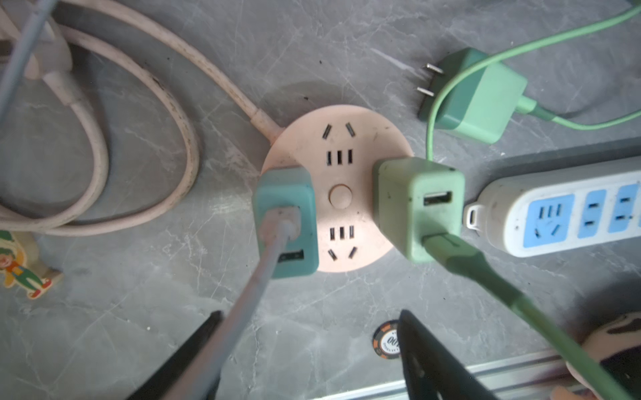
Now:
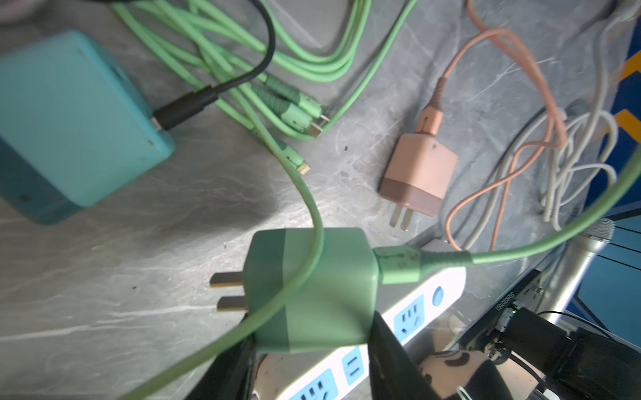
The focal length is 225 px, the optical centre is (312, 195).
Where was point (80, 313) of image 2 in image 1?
[415, 57]
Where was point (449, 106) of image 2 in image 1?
out of view
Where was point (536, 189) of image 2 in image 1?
out of view
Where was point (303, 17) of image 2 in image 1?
out of view
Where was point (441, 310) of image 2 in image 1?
out of view
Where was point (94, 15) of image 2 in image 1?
out of view
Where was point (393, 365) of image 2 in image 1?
on the gripper
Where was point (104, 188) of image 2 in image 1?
out of view
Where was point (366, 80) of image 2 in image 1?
out of view
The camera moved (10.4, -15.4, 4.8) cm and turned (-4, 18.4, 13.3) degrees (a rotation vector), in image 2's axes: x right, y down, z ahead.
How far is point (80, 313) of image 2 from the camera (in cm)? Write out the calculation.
In image 1: (415, 57)
Lens distortion: small, but non-square pixels can throw off triangulation
Depth ≈ 10.3 cm
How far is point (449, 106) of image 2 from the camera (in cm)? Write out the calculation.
In image 1: out of view, so can't triangulate
Depth ≈ 17.8 cm
